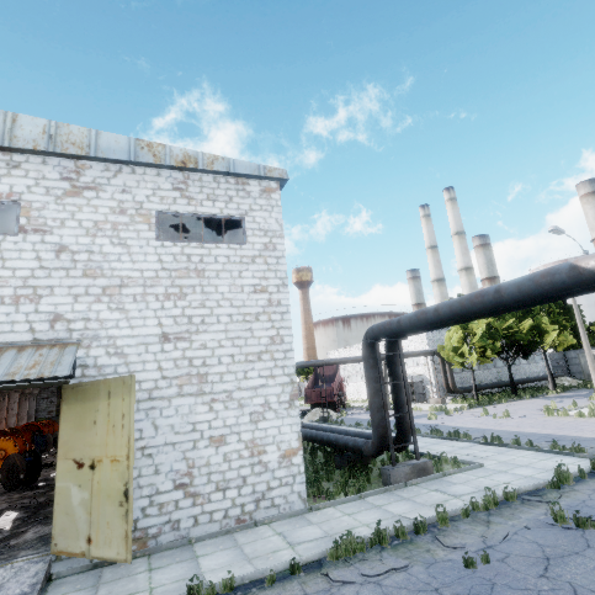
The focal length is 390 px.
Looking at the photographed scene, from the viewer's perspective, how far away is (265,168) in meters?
14.3

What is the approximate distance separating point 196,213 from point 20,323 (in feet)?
18.8

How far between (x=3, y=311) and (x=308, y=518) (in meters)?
9.94

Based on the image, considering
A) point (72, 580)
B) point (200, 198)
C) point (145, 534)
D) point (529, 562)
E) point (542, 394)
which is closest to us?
point (529, 562)

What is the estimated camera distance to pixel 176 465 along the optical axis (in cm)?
1159

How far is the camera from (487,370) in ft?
145

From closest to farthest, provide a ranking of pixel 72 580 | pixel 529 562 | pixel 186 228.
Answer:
pixel 529 562 → pixel 72 580 → pixel 186 228

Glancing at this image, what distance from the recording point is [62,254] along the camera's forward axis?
11.7 metres

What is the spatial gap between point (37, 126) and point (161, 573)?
488 inches

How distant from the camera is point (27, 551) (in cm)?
1088

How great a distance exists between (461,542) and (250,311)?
8.35m

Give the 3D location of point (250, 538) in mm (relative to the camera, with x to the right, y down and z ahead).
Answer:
(-1132, 6057, 10623)

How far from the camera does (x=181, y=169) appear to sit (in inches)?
528

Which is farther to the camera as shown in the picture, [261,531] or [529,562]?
[261,531]

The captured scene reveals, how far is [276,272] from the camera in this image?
45.5 feet

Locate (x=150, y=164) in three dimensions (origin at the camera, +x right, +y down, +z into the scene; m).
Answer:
(-4.76, -4.41, 12.98)

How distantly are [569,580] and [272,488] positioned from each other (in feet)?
25.4

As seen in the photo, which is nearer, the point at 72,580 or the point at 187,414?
the point at 72,580

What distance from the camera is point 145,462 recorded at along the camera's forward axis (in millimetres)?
11355

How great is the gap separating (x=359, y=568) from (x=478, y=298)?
6334 millimetres

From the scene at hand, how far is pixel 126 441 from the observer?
9.57 m

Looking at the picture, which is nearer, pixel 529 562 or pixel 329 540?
pixel 529 562

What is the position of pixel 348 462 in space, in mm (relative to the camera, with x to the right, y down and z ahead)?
(2172, 6788, 16891)
